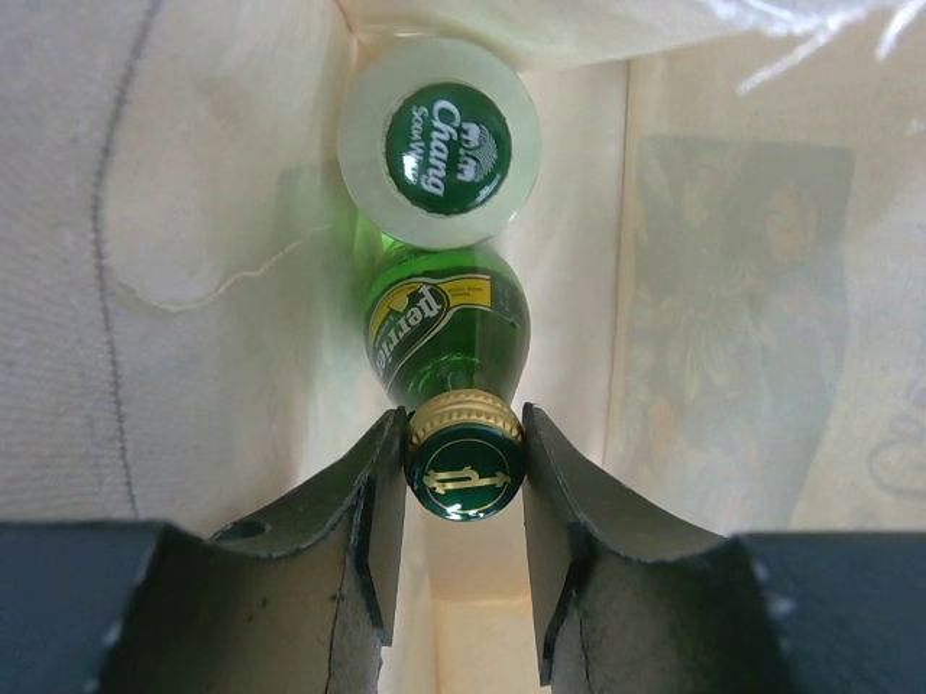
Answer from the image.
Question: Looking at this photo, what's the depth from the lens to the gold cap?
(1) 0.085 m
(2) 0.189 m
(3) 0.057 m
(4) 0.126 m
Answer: 4

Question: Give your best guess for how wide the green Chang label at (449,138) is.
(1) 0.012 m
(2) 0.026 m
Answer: 2

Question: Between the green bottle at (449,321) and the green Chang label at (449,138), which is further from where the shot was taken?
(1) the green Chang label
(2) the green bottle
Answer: 2

